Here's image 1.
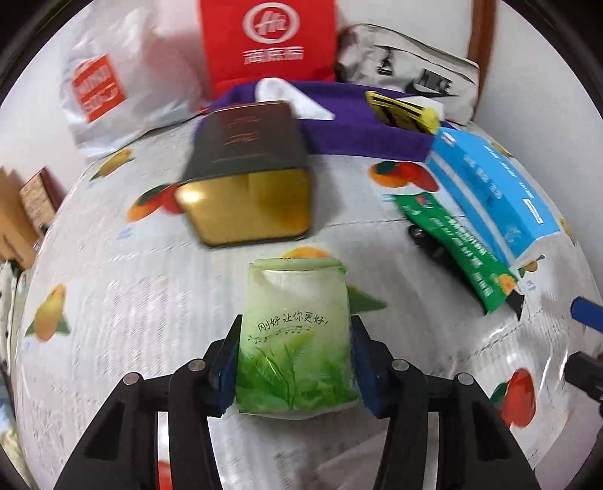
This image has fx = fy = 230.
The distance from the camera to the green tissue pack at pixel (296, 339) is 9.3 cm.
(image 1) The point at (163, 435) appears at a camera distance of 8.8 cm.
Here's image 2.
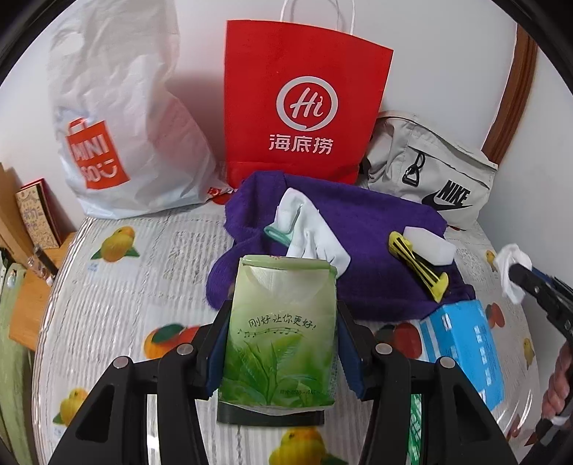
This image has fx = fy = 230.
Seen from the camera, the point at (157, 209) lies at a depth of 28.3 cm.
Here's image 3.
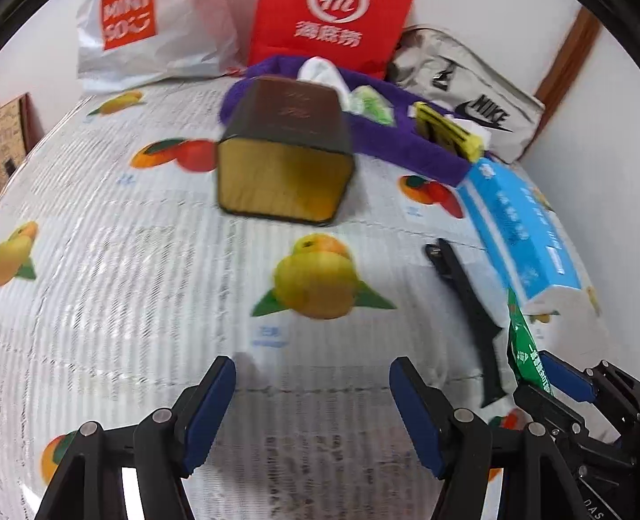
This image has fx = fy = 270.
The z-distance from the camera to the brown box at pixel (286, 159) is 14.4 cm.
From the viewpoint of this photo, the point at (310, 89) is 19.0 cm away.
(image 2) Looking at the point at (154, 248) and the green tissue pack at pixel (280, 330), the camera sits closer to the green tissue pack at pixel (280, 330).
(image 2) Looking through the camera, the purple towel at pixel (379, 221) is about 36.1 cm away.
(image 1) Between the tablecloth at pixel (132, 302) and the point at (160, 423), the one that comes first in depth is the point at (160, 423).
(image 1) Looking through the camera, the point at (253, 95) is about 30.3 cm away.
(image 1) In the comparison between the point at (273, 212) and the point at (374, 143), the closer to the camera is the point at (273, 212).
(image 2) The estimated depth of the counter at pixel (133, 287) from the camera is 22.5 cm.
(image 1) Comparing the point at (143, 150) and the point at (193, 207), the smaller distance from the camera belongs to the point at (193, 207).
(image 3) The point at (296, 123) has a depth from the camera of 14.8 cm.
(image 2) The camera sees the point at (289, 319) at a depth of 9.1 cm.
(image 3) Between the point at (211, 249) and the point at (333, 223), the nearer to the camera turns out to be the point at (211, 249).
